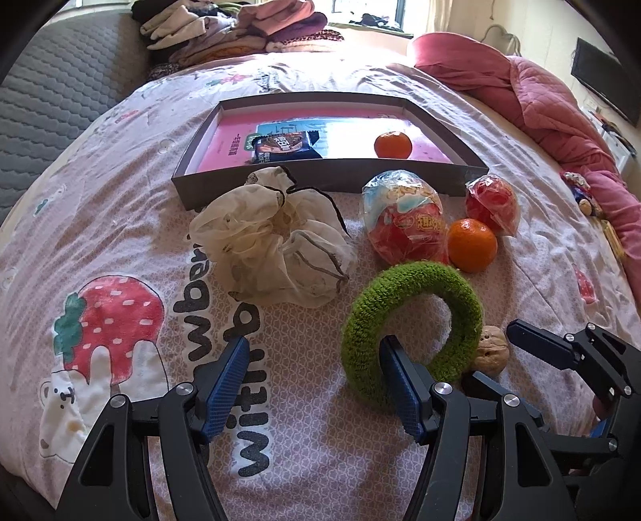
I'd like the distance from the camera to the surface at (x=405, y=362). approximately 9.1 centimetres
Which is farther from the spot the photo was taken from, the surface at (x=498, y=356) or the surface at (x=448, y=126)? the surface at (x=448, y=126)
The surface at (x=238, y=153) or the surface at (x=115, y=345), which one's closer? the surface at (x=115, y=345)
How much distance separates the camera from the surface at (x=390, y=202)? approximately 12.5 centimetres
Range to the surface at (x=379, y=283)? approximately 10.7 centimetres
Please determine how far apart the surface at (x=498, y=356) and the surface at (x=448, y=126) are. approximately 39.7 centimetres
